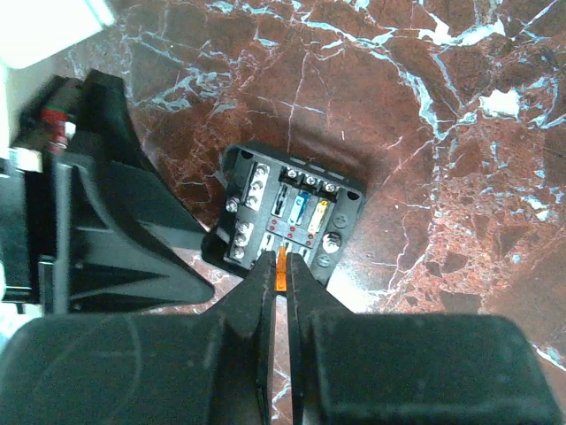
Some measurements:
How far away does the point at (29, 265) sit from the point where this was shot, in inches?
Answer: Approx. 5.5 in.
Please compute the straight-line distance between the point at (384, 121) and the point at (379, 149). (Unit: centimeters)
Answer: Approx. 1.6 cm.
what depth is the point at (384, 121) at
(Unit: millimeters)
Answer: Approx. 208 mm.
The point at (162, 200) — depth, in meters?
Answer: Approx. 0.214 m.
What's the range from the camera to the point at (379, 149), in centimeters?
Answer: Approx. 21.4 cm.
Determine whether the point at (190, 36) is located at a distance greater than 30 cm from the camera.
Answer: No.
